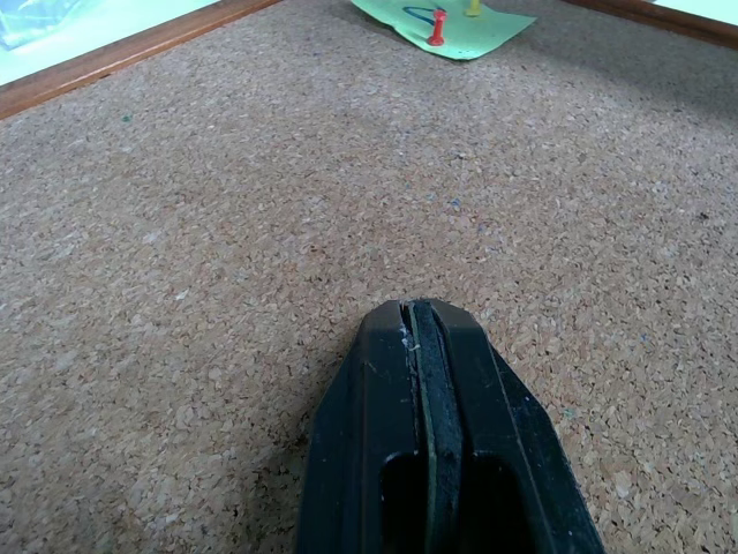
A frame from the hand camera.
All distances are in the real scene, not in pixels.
Let me check the distance from point 223,302 to point 190,364.

A straight line from point 223,302 to point 190,364 would be 0.017 m long.

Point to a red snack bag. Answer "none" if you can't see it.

none

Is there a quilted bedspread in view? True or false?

False.

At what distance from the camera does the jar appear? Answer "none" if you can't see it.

none

Find a red pushpin. Give the pixel, then the depth in metres. Answer "none" if you can't see it.

437,23, 0.192 m

